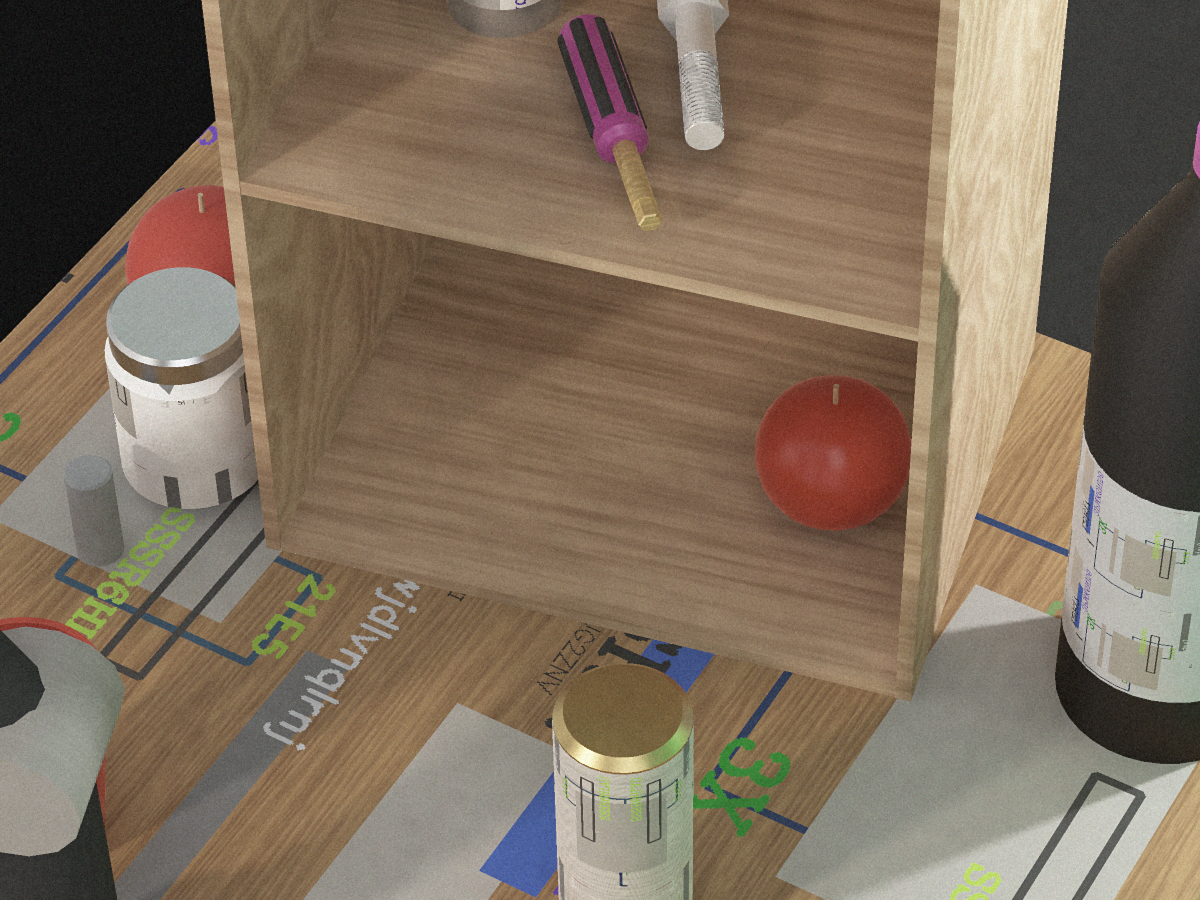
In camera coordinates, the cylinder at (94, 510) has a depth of 164 centimeters.
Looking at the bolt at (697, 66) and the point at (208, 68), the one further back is the point at (208, 68).
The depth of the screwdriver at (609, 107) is 150 centimeters.
